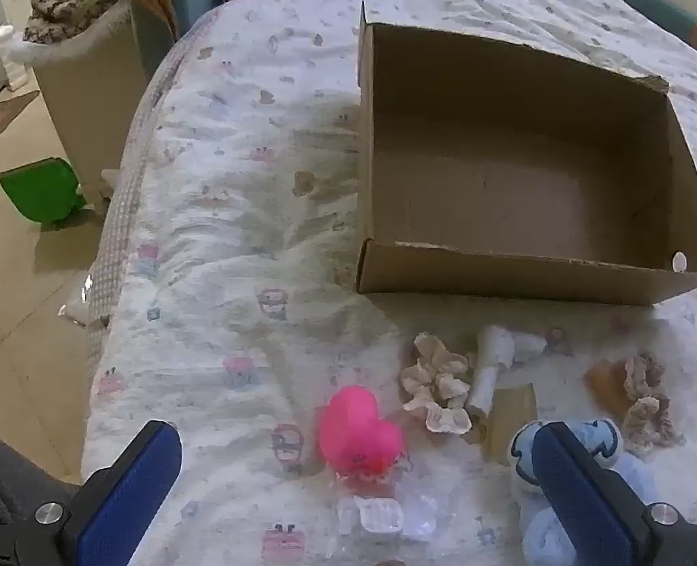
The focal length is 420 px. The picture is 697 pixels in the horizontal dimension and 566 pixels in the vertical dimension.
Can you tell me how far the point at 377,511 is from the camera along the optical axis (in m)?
0.189

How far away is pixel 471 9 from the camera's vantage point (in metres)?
0.745

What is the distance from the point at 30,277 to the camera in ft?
2.956

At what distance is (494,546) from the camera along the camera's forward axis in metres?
0.183

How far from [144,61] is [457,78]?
0.457 m

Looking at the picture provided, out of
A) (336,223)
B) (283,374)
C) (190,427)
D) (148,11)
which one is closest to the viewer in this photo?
(190,427)

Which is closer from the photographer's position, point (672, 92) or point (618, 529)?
point (618, 529)

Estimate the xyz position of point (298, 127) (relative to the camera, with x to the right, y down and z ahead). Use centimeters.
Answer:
(-5.1, -15.8, 40.1)

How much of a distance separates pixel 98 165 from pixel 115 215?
0.651 meters

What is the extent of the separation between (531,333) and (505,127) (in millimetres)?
205

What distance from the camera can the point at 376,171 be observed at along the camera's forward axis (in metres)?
0.340

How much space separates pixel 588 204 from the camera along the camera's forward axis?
1.118 feet

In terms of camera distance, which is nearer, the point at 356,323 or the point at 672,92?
the point at 356,323

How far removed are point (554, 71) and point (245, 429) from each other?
355mm

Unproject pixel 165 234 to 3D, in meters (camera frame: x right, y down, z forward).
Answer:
(-0.149, -0.041, 0.313)

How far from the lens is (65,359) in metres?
0.783

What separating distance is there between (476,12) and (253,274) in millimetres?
817

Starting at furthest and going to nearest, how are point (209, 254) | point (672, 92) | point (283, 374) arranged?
point (672, 92) > point (209, 254) > point (283, 374)

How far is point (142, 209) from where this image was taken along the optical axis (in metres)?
0.331

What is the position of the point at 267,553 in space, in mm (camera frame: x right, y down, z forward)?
(-43, 140, 180)

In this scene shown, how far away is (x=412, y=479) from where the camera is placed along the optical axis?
0.709ft

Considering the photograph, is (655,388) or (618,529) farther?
(655,388)
